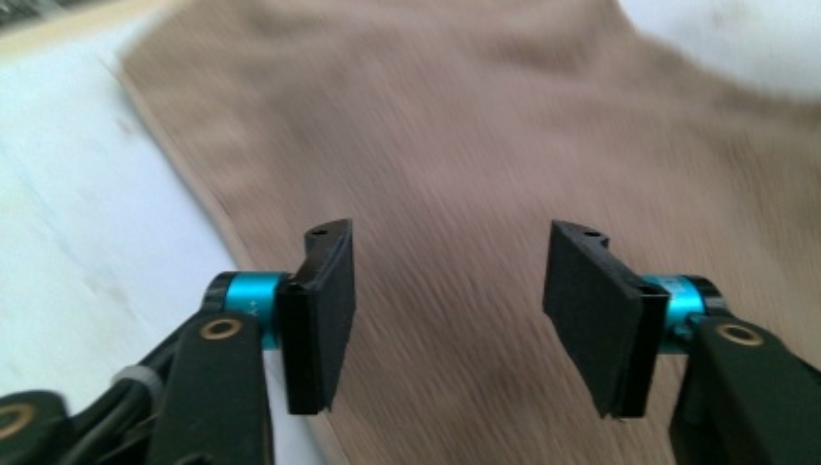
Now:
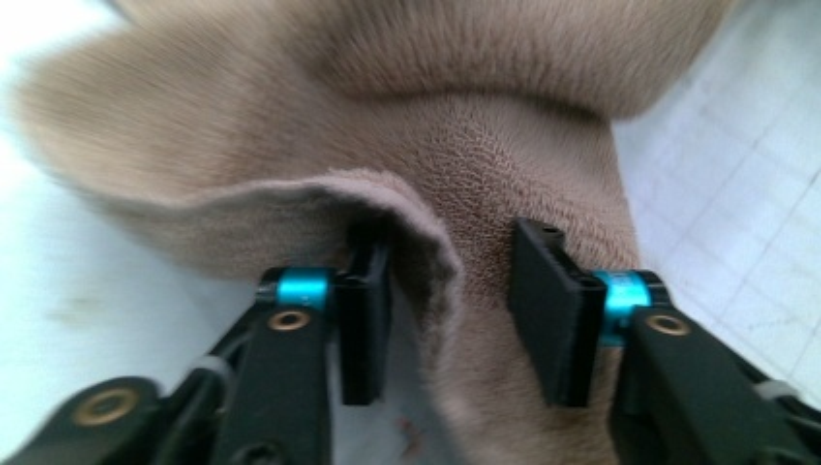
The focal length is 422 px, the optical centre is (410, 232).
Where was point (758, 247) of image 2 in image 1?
hidden
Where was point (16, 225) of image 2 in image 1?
[81, 343]
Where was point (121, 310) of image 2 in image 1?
hidden
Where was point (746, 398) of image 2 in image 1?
on the gripper
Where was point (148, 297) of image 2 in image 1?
hidden
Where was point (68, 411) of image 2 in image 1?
on the gripper
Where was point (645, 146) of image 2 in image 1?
hidden
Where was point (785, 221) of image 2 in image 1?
hidden
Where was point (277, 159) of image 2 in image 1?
hidden
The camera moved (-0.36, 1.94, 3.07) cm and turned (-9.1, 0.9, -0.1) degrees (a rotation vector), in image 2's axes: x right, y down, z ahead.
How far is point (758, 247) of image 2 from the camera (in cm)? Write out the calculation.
In image 1: hidden, so can't triangulate
Estimated depth ≈ 15.1 cm
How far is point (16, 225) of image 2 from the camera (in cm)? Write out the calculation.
In image 1: (81, 343)
Lens distortion: small
With the camera's turn undone = (81, 343) rotated by (9.1, -0.9, 0.1) degrees = (80, 274)
Disparity in x = 80 - 16 = 64 px
Pixels from centre = 80 - 410 = -330 px
Depth = (focal length · move right - pixels from centre · move ahead) / disparity = (422 · (-0.36) - (-330) · 3.07) / 64 = (-151.92 - (-1013.1)) / 64 = 861.18 / 64 = 13.5 cm
